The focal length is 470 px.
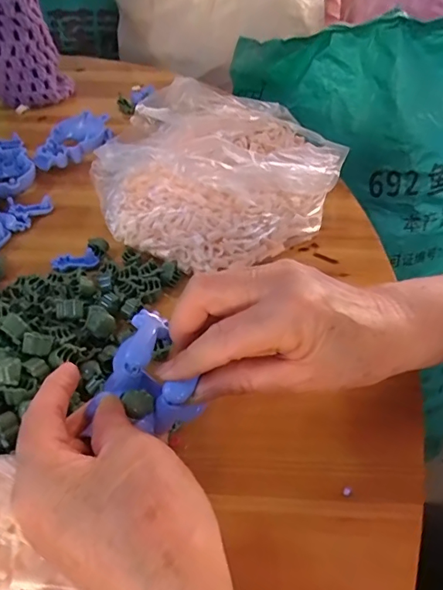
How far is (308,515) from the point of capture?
0.251 m

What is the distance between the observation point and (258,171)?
0.370m

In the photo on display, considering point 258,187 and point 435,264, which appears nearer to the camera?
point 258,187

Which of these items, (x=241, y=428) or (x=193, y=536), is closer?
(x=193, y=536)

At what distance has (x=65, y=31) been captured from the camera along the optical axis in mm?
1157

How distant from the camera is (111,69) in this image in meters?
0.757

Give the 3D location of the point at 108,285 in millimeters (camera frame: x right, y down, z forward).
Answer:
(-88, -7, 360)

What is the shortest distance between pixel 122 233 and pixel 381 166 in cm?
35.9

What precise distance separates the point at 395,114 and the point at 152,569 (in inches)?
21.96

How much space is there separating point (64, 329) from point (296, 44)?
0.451 m

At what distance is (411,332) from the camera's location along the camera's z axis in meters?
0.238

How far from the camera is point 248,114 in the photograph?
45.6 cm

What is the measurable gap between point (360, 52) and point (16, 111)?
0.451 metres

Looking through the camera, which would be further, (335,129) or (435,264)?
(435,264)

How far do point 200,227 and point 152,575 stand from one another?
0.274 meters

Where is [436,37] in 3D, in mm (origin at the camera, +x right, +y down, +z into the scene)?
(249, -298, 539)

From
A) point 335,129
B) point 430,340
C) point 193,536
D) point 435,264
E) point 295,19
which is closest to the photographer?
point 193,536

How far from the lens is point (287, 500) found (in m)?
0.257

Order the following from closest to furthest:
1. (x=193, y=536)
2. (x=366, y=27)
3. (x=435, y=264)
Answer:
(x=193, y=536) < (x=366, y=27) < (x=435, y=264)

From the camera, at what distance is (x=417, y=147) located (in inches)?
22.29

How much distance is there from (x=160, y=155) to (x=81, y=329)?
14.8cm

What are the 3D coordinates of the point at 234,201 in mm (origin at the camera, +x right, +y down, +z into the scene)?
(11, -80, 395)

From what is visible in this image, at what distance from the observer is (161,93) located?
0.449m
